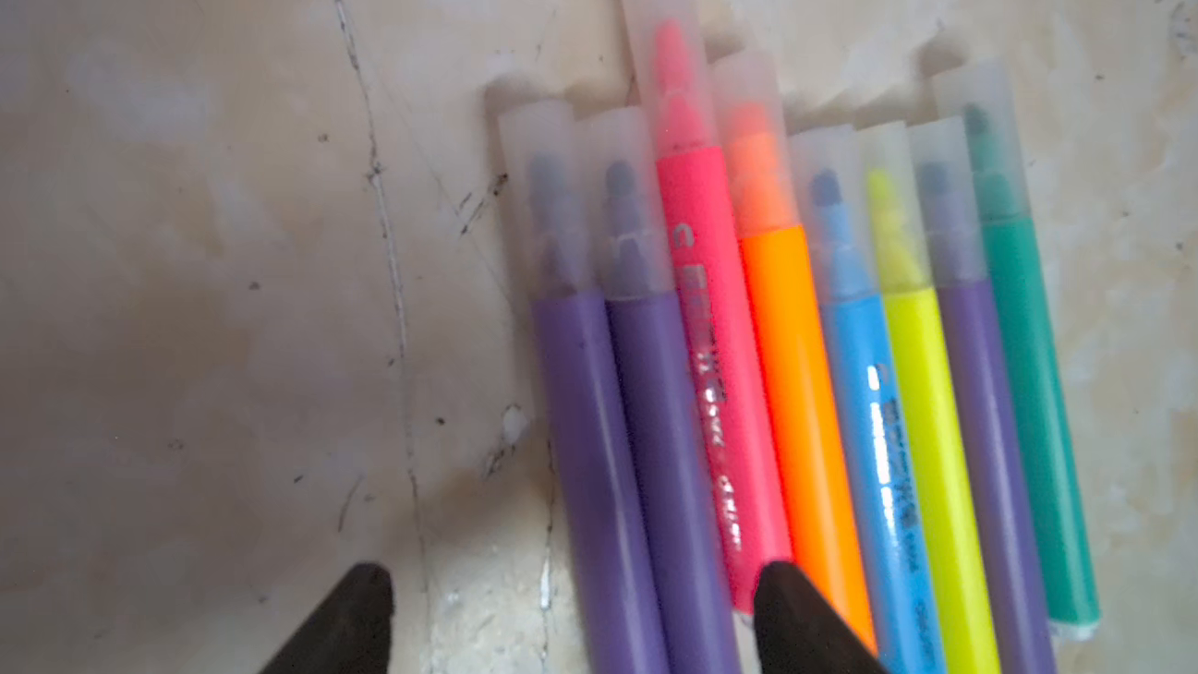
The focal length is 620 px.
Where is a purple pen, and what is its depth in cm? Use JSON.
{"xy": [587, 424], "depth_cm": 12.4}
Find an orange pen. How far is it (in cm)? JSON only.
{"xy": [747, 97], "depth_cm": 13.2}
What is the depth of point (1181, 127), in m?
0.174
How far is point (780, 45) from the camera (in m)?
0.146
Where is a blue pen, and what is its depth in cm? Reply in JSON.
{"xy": [828, 170], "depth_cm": 13.7}
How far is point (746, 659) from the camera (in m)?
0.144
